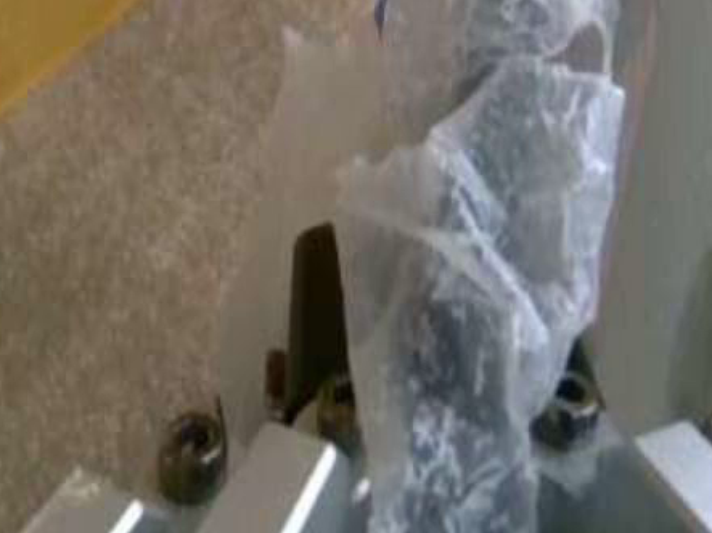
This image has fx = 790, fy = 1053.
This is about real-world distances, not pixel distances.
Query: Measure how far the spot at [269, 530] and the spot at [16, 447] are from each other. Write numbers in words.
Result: Eleven inches.
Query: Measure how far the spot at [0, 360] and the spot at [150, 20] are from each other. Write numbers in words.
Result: Seven inches.
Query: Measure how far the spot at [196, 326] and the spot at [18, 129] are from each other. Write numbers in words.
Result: Five inches.
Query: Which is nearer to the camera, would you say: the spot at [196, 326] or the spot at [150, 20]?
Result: The spot at [196, 326].
